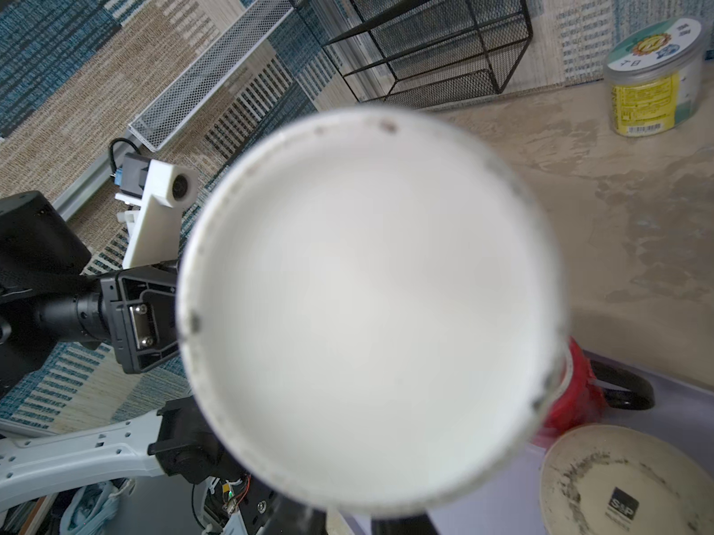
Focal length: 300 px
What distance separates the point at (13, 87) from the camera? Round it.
45 centimetres
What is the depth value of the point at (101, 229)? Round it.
55 centimetres
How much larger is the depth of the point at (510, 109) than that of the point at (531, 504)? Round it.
30 centimetres
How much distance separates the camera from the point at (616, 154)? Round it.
39 centimetres
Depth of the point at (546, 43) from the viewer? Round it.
51 centimetres
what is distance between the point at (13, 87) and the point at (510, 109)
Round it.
83 centimetres
